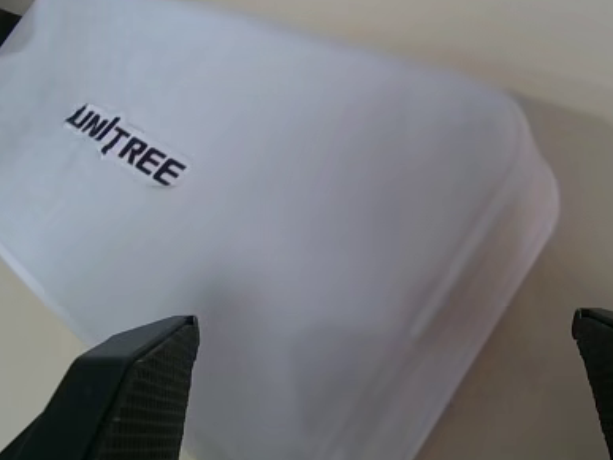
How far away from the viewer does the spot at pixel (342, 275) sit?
0.109 m
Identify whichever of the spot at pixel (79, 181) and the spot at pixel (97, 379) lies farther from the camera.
the spot at pixel (79, 181)
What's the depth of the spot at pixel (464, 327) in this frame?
0.108 m
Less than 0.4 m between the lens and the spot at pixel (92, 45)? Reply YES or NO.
YES
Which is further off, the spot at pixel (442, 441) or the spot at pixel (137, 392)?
the spot at pixel (442, 441)
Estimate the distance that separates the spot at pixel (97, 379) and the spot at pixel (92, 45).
0.134 m
